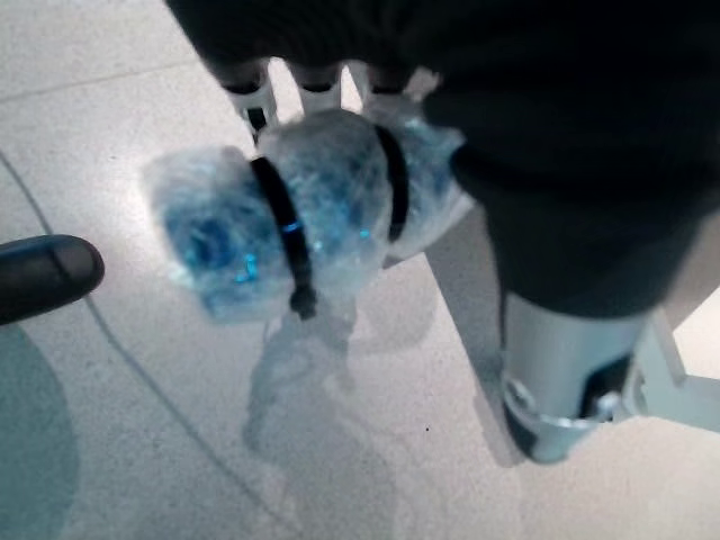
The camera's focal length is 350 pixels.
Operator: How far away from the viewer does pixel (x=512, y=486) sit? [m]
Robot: around 0.528 metres
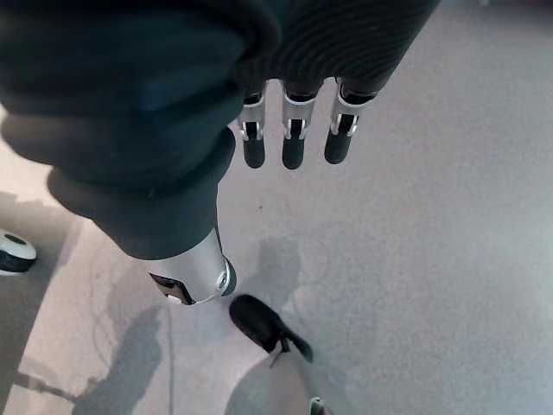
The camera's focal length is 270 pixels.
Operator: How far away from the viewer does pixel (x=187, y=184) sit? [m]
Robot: around 0.091 metres
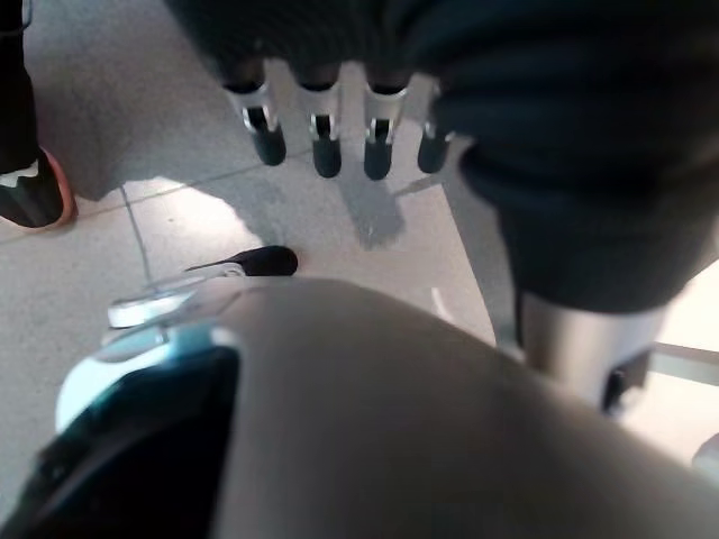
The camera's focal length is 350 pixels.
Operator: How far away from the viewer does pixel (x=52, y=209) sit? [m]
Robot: around 0.500 metres
